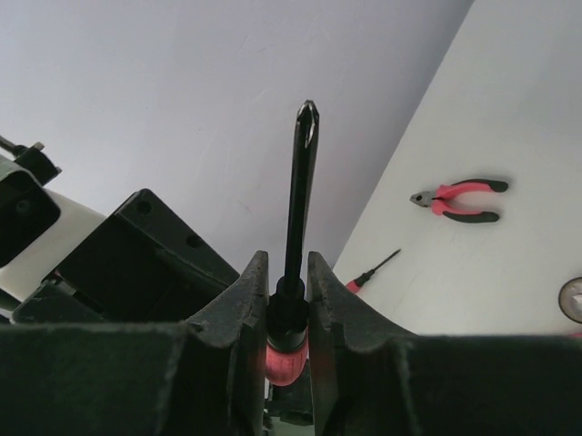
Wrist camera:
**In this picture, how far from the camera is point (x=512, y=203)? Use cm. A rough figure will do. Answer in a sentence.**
Relative to the camera, point (x=512, y=203) sits at a depth of 42 centimeters.

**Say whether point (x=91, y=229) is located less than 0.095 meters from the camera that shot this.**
no

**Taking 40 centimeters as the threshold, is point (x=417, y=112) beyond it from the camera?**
yes

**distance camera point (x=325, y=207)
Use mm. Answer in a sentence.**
Relative to the camera, point (x=325, y=207) sits at a depth of 772 millimeters.

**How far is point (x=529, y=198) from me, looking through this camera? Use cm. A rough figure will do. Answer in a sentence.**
Looking through the camera, point (x=529, y=198) is about 40 centimeters away.

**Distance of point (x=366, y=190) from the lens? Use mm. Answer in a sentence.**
Point (x=366, y=190) sits 776 millimeters from the camera.

